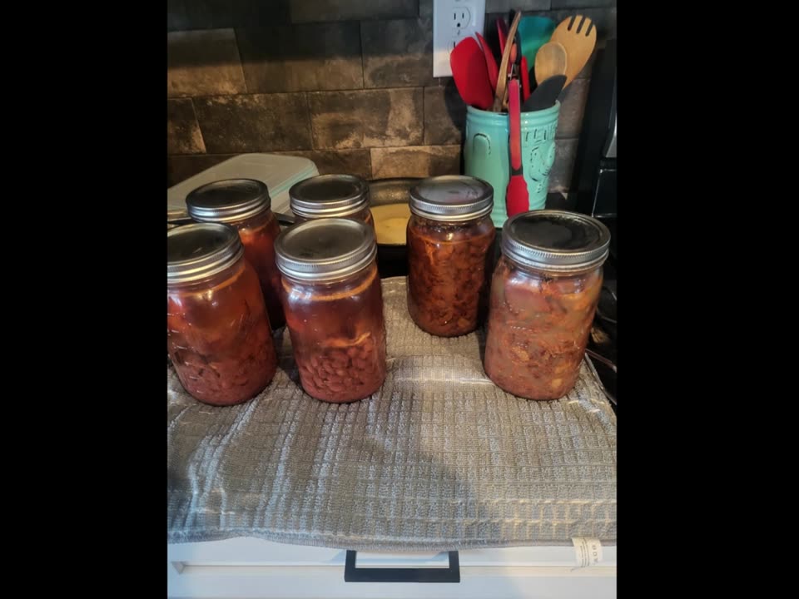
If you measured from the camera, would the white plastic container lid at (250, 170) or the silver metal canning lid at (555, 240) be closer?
the silver metal canning lid
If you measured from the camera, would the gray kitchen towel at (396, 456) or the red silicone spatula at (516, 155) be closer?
the gray kitchen towel
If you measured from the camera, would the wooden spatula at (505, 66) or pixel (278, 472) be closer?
pixel (278, 472)
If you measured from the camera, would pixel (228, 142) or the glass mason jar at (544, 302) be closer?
the glass mason jar at (544, 302)
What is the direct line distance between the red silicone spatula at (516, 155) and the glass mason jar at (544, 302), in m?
0.284 m
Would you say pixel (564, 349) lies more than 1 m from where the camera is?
no
